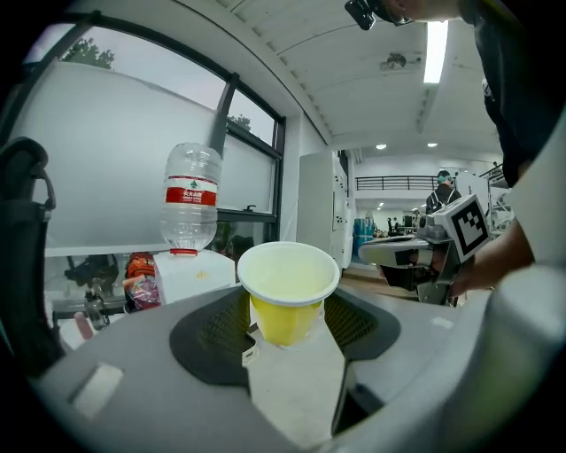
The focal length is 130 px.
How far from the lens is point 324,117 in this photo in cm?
180.7

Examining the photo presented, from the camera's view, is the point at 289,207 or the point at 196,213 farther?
the point at 289,207

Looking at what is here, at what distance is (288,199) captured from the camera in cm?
155.6

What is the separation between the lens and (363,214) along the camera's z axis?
206.30 inches

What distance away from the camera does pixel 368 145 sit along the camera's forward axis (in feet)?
6.433

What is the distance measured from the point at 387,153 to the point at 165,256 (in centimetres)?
678.9

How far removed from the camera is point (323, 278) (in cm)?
8.1

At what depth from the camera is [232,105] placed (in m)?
1.024

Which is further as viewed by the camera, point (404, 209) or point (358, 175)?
point (358, 175)

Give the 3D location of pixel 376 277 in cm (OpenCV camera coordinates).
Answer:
(138.6, 77.5, 169.1)

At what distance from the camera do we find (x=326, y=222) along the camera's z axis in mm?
1309

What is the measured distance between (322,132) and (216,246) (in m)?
2.410

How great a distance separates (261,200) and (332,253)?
37.92 inches

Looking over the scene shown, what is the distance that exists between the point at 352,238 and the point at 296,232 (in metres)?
1.290

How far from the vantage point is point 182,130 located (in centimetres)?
72.6

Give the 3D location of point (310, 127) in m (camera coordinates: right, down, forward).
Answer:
(0.408, -1.495, 1.714)

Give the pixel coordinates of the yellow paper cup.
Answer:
[288, 291]

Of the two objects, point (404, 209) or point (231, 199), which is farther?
point (404, 209)
